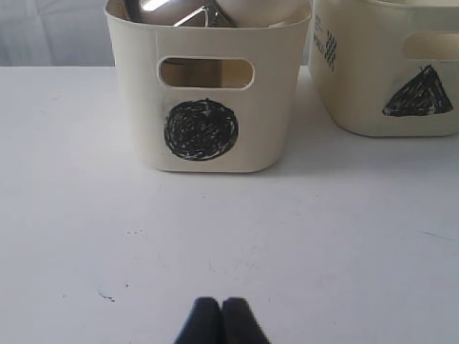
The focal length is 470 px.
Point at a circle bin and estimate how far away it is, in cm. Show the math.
Location: (273, 143)
Edges: (119, 85), (294, 87)
Apparent span = √((294 − 119)² + (87 − 85)²) = 175 px
True span ≈ 15.3 cm
Depth = focal length × true span ÷ apparent span = 470 × 15.3 ÷ 175 = 41.1 cm
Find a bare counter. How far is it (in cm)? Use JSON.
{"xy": [26, 238], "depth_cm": 37.6}
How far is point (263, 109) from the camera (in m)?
0.404
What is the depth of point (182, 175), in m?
0.459
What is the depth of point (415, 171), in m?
0.472
